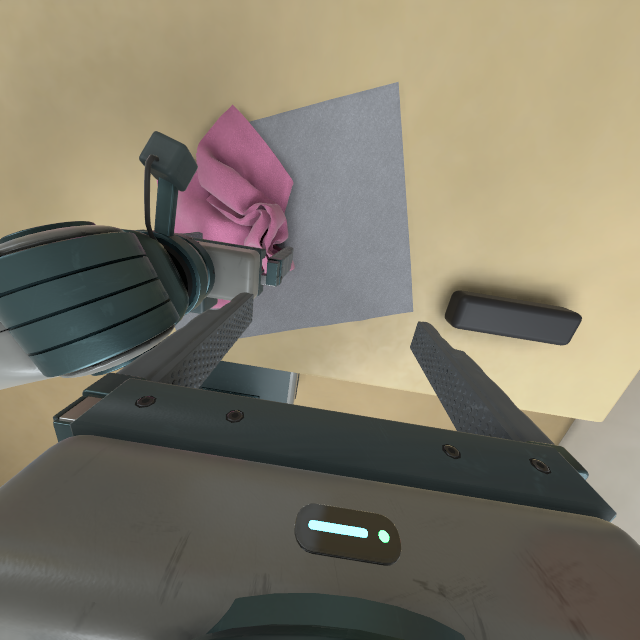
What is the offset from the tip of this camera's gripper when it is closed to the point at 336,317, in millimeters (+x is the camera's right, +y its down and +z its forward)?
(20, -6, 282)

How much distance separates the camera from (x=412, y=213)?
418mm

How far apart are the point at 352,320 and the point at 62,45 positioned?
585 mm

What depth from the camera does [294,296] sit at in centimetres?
48.0

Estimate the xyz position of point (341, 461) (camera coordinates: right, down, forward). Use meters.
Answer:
(0.005, 0.033, 0.062)

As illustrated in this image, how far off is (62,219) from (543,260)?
82.2 cm

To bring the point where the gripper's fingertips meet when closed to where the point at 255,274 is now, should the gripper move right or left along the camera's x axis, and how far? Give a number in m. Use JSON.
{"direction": "left", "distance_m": 0.071}

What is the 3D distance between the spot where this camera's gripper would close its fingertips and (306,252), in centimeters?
27.1

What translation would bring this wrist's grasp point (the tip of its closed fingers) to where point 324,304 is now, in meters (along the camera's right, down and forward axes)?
(-0.002, -0.030, 0.274)

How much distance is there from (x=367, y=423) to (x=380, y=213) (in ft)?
1.340

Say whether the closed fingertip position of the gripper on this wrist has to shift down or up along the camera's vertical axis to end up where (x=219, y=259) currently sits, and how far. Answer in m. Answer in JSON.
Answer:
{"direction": "up", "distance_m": 0.054}

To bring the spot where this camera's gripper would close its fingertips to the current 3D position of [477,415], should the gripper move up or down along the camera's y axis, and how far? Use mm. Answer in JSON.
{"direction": "down", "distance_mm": 41}

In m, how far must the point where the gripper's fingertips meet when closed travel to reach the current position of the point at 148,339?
0.123

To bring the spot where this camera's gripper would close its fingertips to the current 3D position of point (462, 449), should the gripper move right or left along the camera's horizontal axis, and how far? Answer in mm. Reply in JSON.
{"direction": "right", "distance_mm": 28}

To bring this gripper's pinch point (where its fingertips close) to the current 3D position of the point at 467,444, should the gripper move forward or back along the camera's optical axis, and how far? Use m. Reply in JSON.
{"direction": "back", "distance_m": 0.135}

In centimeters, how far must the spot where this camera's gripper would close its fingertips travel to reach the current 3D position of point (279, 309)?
29.7

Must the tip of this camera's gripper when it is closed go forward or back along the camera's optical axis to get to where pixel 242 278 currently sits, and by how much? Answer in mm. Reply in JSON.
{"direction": "forward", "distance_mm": 28}

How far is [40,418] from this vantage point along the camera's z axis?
5.316 feet

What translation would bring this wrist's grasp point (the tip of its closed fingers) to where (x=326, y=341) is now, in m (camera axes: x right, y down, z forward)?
(0.002, 0.041, 0.303)

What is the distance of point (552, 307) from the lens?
0.429 m
